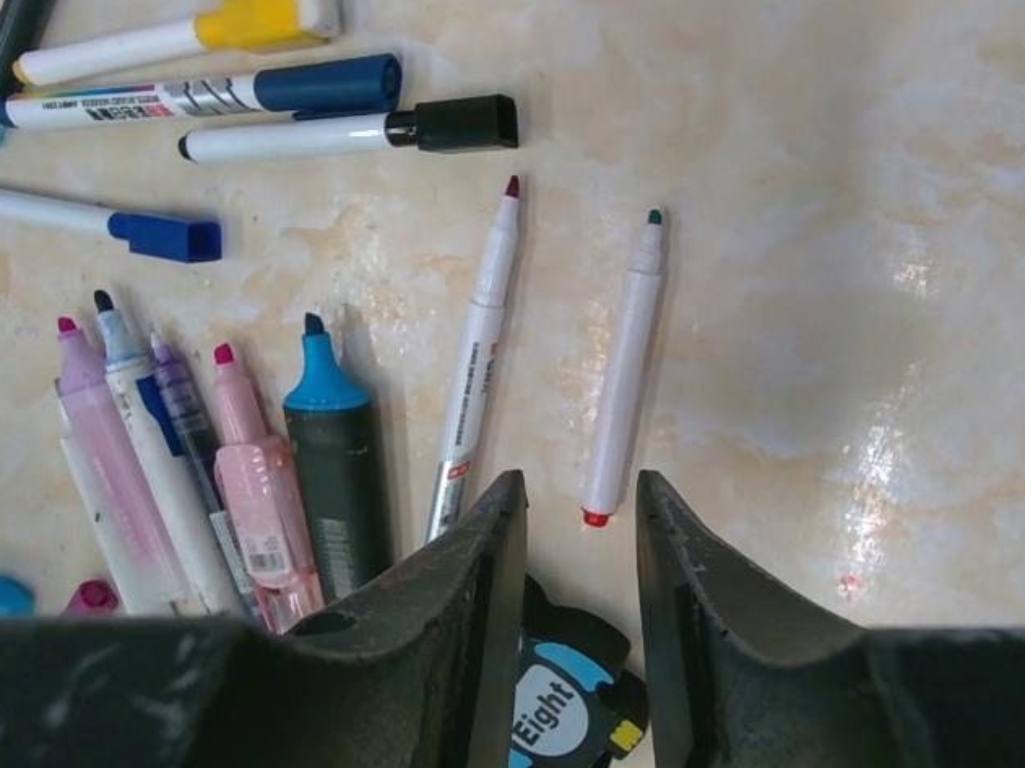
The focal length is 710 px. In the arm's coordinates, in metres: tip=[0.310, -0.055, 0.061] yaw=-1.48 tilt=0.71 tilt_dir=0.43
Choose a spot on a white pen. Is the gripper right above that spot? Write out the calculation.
White pen: pixel (618, 408)
Where the gripper would land: (631, 430)
Gap right in the image ≈ -0.003 m
Gap up in the image ≈ 0.006 m
Image right, in the arm's axes = (cos(yaw), sin(yaw)) = (cos(-1.48), sin(-1.48)) = (0.091, -0.996)
Image up, in the arm's axes = (-sin(yaw), cos(yaw)) = (0.996, 0.091)
Move = gap right × image right + gap up × image up = -0.003 × (0.091, -0.996) + 0.006 × (0.996, 0.091) = (0.006, 0.004) m
Goal = tip + move = (0.310, -0.055) + (0.006, 0.004) = (0.316, -0.051) m
Length of the move = √(0.006² + 0.004²) = 0.007 m
Lined up (within 0.02 m)? 0.007 < 0.02, so yes
